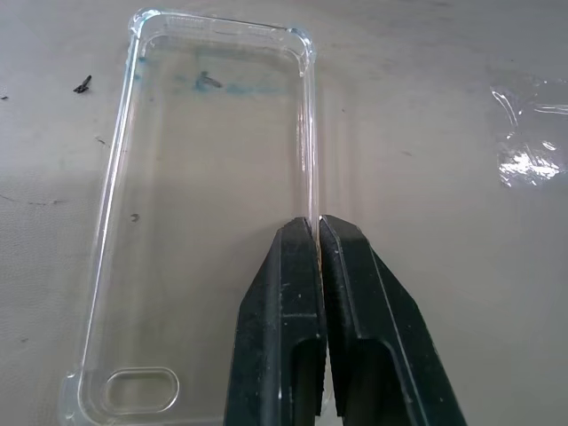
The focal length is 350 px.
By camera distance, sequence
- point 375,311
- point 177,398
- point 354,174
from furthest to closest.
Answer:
point 354,174 > point 177,398 > point 375,311

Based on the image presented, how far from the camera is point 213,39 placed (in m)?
0.118

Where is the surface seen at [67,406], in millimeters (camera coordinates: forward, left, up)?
(81, 51, -45)

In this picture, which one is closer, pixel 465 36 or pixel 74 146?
pixel 74 146

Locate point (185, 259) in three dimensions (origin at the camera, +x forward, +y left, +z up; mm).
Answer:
(97, 27, -13)

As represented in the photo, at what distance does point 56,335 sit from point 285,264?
0.062 metres

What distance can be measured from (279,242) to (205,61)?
0.071m

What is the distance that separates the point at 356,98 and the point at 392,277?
0.248 feet

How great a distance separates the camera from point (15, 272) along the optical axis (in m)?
0.089

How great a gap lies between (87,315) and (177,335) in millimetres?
23

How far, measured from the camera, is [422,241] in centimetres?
11.0

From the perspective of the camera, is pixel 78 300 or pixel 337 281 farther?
pixel 78 300

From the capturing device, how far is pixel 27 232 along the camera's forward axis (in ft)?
0.303

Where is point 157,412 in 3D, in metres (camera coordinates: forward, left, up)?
(0.085, 0.031, -0.049)

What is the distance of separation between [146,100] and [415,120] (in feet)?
0.300

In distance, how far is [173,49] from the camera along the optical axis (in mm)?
114

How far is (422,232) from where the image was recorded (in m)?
0.111

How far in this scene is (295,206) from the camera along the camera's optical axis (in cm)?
10.7

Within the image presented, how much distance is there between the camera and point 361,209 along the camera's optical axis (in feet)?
0.360

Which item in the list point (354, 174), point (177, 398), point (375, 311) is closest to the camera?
point (375, 311)

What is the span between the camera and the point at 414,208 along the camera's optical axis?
0.113 m

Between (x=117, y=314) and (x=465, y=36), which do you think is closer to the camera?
(x=117, y=314)

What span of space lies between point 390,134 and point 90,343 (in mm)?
110
